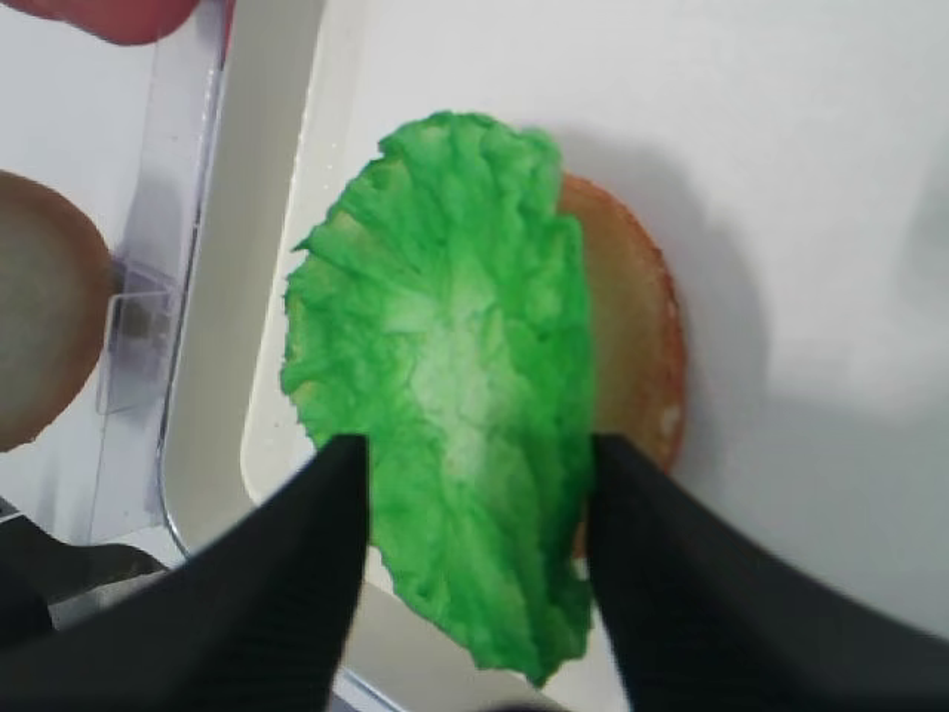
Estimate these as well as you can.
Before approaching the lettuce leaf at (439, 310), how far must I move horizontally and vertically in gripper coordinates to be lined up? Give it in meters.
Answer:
Left 0.006 metres / up 0.027 metres
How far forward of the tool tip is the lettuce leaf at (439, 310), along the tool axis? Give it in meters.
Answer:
0.011 metres
